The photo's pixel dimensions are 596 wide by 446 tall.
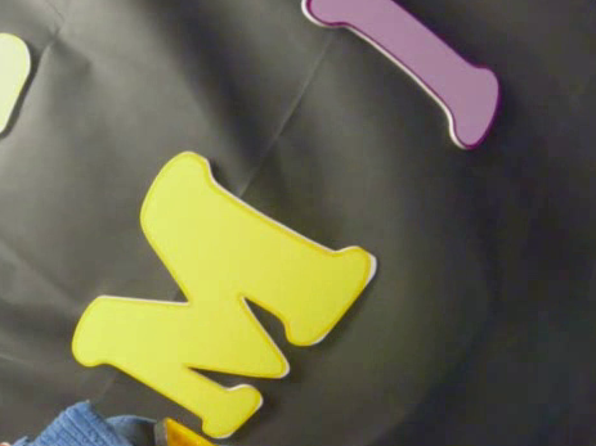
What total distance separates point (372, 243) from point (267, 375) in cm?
22.9

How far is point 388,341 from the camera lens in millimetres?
503

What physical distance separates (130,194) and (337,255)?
0.27 m

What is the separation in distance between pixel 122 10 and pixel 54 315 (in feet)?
1.70

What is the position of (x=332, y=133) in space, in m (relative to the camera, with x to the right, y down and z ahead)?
(0.046, -0.118, 0.482)

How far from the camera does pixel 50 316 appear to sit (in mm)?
504

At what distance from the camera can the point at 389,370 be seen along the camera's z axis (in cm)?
50.7

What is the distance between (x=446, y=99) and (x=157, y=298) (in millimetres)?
468

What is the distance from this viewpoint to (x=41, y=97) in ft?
1.62

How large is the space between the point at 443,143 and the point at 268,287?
294mm

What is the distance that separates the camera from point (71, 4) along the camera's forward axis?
1.586 ft

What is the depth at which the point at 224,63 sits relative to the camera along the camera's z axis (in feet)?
1.58

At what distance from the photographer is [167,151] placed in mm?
489

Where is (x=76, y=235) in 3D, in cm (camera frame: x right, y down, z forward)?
(-29.6, 1.7, 49.9)

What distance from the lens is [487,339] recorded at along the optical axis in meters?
0.51

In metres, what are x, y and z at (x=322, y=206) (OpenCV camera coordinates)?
(0.030, -0.022, 0.488)

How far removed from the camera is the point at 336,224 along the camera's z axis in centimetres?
48.9

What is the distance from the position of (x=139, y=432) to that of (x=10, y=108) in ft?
1.99
